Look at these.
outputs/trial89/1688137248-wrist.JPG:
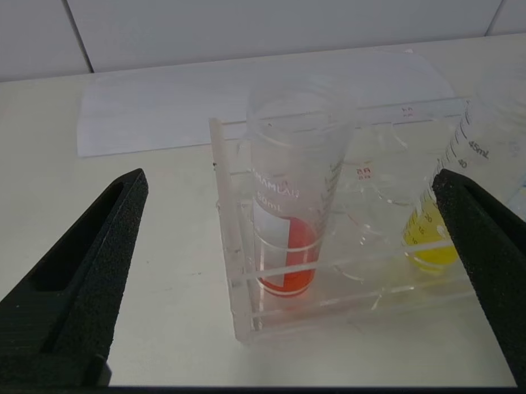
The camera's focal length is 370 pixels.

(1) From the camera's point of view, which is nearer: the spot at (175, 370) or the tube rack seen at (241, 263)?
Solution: spot at (175, 370)
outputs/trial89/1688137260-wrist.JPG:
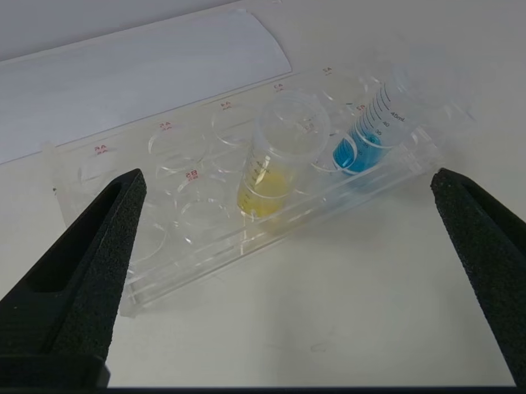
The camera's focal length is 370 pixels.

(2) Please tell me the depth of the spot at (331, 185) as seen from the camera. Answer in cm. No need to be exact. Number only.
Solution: 28
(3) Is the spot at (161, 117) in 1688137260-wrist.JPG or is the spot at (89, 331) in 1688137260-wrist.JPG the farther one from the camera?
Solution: spot at (161, 117) in 1688137260-wrist.JPG
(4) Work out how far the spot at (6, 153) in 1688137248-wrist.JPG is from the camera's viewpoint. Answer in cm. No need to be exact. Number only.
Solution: 27
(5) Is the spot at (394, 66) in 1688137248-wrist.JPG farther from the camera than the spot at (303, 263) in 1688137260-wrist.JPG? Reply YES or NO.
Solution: YES
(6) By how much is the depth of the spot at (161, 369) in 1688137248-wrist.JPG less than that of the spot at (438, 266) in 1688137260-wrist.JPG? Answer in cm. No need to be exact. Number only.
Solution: 8
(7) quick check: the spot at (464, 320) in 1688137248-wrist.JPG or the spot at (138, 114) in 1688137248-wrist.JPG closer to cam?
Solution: spot at (464, 320) in 1688137248-wrist.JPG
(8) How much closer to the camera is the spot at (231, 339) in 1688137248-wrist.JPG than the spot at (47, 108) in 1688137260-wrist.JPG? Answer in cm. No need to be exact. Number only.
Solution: 10
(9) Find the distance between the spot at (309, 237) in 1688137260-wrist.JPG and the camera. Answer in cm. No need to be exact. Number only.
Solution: 26
